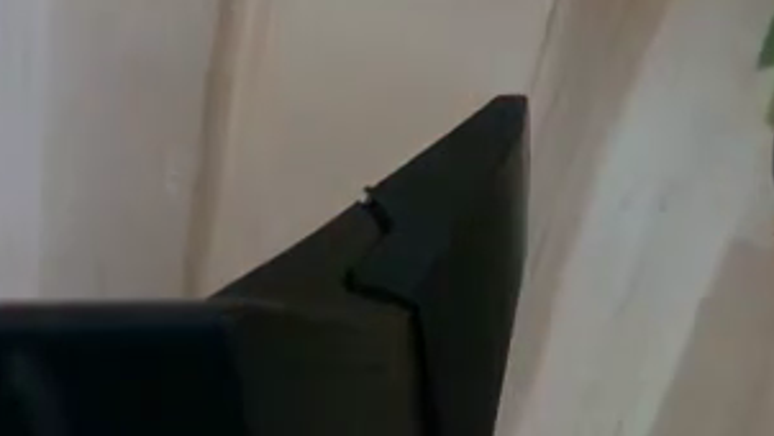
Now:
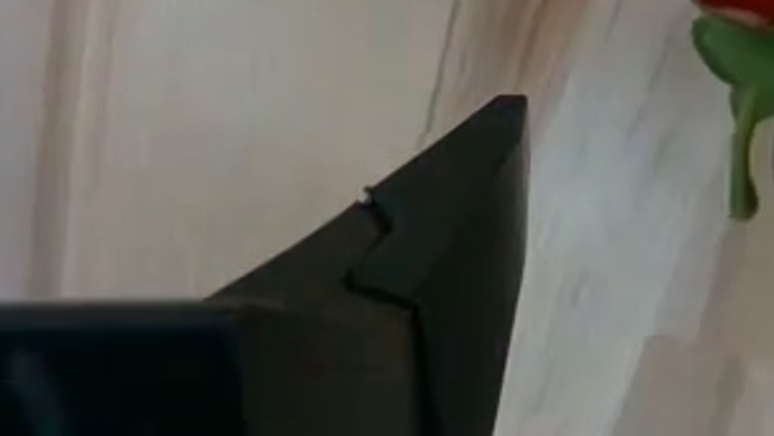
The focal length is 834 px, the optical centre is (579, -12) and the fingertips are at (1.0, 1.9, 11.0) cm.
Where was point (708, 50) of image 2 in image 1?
out of view
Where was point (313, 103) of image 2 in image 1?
[446, 22]
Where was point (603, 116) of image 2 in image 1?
[702, 28]
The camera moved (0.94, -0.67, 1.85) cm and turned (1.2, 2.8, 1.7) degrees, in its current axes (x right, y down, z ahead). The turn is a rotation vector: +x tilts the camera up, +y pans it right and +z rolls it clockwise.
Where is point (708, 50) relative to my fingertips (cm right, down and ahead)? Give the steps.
Match in image 1: out of view, so can't triangulate
Depth ≈ 9.3 cm
Right of the camera = (x - centre x) × depth / focal length = (708 - 579) × 9.3 / 834 = 1.4 cm
Down from the camera = (y - centre y) × depth / focal length = (50 - (-12)) × 9.3 / 834 = 0.7 cm
From the fingertips = (right, down, depth) - fingertips = (1.4, 0.7, 9.3) - (1.0, 1.9, 11.0) = (0.4, -1.2, -1.7) cm
Would the fingertips close on that exact spot? maybe
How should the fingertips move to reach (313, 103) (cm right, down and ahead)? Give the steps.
Match in image 1: (446, 22)
Lens distortion: small
Corrected for the turn = (446, 22) rotated by (-1.2, -2.8, -1.7) degrees = (405, 44)
Disparity in x = 405 - 313 = 92 px
Pixels from centre = 405 - 579 = -174 px
Depth = (focal length × move right - pixels from centre × move ahead) / disparity = (834 × 0.94 - (-174) × 1.85) / 92 = (783.96 - (-321.9)) / 92 = 1105.86 / 92 = 12.0 cm
Right of the camera = (x - centre x) × depth / focal length = (313 - 579) × 12.0 / 834 = -3.8 cm
Down from the camera = (y - centre y) × depth / focal length = (103 - (-12)) × 12.0 / 834 = 1.7 cm
From the fingertips = (right, down, depth) - fingertips = (-3.8, 1.7, 12.0) - (1.0, 1.9, 11.0) = (-4.8, -0.2, 1.0) cm
Would the fingertips close on that exact spot? maybe
